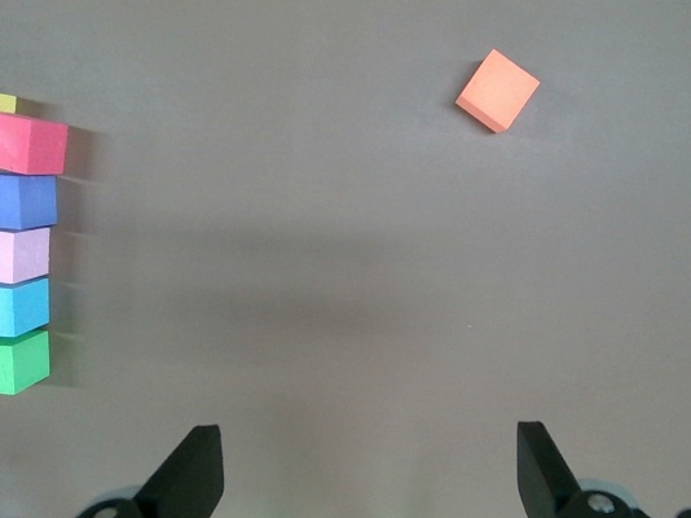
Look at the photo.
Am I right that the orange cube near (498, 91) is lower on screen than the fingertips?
No.
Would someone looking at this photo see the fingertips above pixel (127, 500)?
Yes.
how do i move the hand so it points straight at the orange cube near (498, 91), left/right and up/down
11.6cm to the right, then 18.3cm up.
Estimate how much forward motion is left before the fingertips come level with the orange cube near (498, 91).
About 38.7cm.
